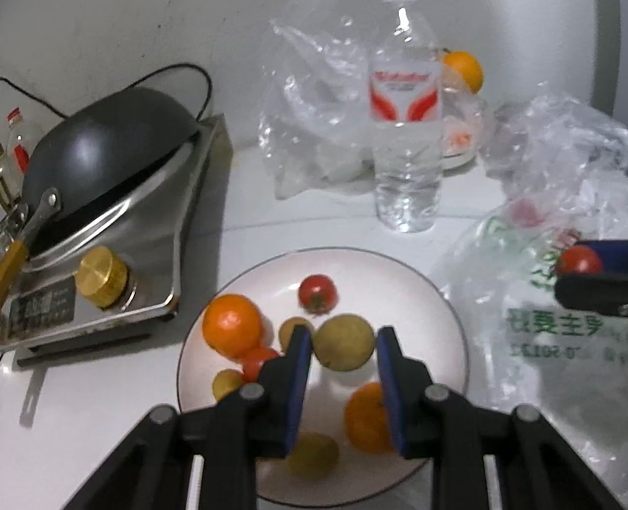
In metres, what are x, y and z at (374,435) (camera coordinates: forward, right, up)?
(0.122, 0.027, -0.085)

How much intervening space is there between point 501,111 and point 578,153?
0.17 meters

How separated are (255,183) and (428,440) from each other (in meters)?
0.40

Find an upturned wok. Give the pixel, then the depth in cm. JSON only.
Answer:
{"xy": [111, 138], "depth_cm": 26.7}

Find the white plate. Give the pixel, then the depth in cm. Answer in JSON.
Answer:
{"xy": [442, 317], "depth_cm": 17.3}

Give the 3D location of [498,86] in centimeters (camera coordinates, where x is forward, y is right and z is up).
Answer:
(51.1, 40.5, 38.6)

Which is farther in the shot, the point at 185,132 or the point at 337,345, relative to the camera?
the point at 185,132

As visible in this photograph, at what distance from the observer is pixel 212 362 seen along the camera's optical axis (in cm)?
19.0

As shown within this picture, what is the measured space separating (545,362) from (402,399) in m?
0.16

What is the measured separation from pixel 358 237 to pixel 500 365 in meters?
0.17

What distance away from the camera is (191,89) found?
1.519 ft

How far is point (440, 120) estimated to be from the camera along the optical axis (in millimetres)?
211

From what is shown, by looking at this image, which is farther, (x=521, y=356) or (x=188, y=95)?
(x=188, y=95)

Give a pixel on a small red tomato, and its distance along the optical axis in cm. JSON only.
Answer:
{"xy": [318, 290], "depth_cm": 20.7}

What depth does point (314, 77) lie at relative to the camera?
0.27 m

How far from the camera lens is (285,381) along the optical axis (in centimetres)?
8.6

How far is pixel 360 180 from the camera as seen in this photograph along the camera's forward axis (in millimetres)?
366

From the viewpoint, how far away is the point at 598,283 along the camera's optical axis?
0.09 m

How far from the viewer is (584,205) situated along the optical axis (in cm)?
18.6

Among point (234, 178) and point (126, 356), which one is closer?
point (126, 356)
